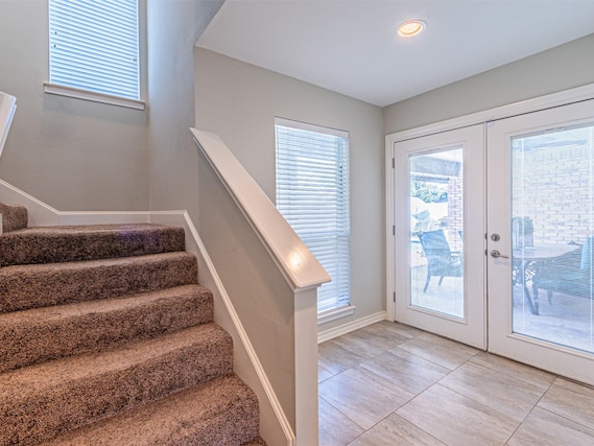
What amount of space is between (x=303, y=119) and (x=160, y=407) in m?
2.28

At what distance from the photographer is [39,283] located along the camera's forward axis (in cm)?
146

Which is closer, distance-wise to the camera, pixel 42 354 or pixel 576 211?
pixel 42 354

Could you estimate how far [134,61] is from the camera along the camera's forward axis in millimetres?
2844

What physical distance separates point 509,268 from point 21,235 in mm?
3391

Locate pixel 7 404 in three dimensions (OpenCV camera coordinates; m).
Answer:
(-1.02, 0.64, 1.03)

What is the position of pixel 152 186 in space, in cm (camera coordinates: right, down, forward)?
(-139, -35, 282)

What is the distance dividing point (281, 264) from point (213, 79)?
61.2 inches

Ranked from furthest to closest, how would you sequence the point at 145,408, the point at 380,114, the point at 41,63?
the point at 380,114, the point at 41,63, the point at 145,408

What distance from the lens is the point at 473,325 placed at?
2626 millimetres

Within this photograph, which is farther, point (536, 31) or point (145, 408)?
point (536, 31)

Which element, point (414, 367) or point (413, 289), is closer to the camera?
point (414, 367)

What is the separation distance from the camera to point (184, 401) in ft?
4.27

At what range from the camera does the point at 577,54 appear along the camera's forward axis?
206cm

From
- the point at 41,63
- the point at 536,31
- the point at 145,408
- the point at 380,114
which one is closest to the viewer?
the point at 145,408

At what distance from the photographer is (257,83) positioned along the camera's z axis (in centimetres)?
232

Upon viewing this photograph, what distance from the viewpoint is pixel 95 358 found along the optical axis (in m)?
1.32

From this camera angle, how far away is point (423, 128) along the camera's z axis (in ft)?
9.55

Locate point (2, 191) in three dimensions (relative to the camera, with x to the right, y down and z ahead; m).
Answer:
(-2.28, -0.24, 2.27)

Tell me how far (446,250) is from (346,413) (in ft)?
5.88

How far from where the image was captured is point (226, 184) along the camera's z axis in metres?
1.56

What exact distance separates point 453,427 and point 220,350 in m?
1.39

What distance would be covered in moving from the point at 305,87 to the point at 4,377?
2651 mm
